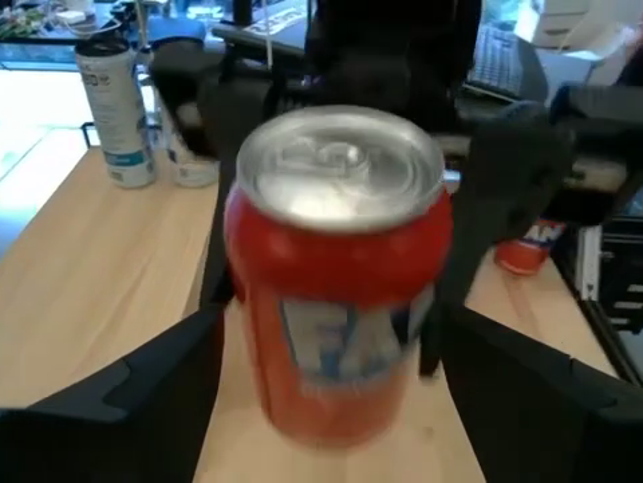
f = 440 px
**Question:** Depth to the spot at (122, 380), please.
[A] 12.7 centimeters
[B] 6.4 centimeters
[C] 3.3 centimeters
**Answer:** B

**Question:** If you measured straight from the can seen at (343, 269) to the spot at (62, 297) with a ruler, what would you get?
[A] 36.3 centimeters
[B] 67.8 centimeters
**Answer:** A

**Question:** Between the can seen at (343, 269) and the spot at (247, 421), what's closest to the camera?
[A] the can seen at (343, 269)
[B] the spot at (247, 421)
**Answer:** A

**Question:** Can you see whether the spot at (454, 350) or the spot at (156, 58) is farther from the camera?
[A] the spot at (454, 350)
[B] the spot at (156, 58)
**Answer:** B

**Question:** Next, the distance between the spot at (454, 350) and the spot at (122, 380).
[A] 6.8 centimeters
[B] 3.3 centimeters
[C] 4.7 centimeters
[D] 9.8 centimeters
**Answer:** A

